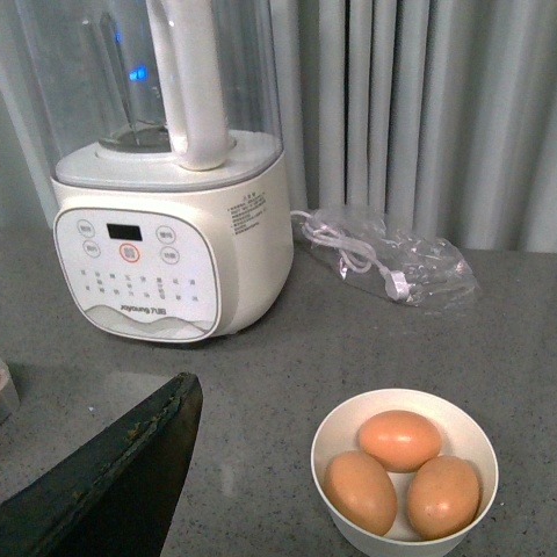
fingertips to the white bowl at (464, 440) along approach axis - 15 cm
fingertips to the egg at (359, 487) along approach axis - 11 cm
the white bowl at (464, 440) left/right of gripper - right
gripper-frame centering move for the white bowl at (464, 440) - right 8 cm and down 18 cm
